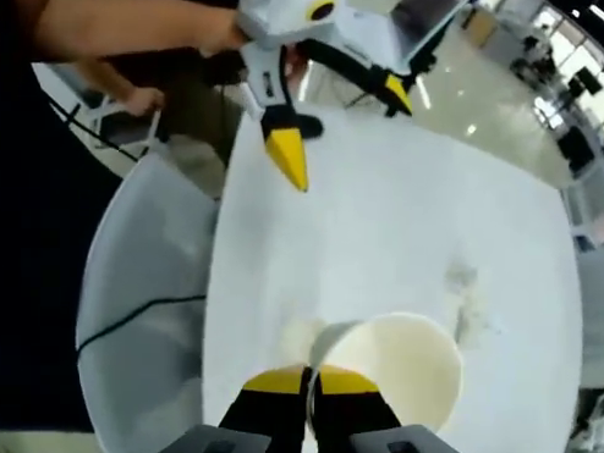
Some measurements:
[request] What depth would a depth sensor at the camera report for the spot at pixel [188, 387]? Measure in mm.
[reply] 359 mm
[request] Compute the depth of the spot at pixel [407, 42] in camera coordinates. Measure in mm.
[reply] 393 mm
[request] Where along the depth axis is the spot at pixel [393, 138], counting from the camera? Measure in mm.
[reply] 549 mm
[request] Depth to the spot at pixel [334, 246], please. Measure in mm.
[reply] 430 mm
